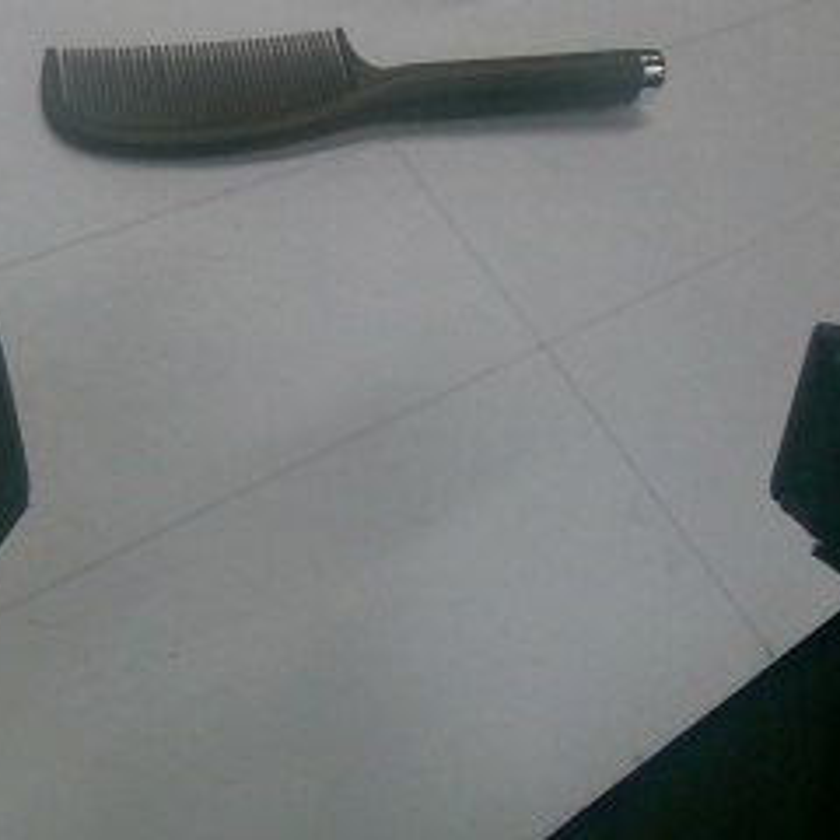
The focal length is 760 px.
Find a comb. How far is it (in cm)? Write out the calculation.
Pixel: (309, 92)
Endpoints: (43, 108), (664, 62)
Apparent size = √((664 − 43)² + (108 − 62)²) = 623 px
Actual size ≈ 21.5 cm
Depth = focal length × actual size / apparent size = 760 × 21.5 / 623 = 26.2 cm
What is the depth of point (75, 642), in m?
0.173
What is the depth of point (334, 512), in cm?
19.8
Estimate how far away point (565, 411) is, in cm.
22.3
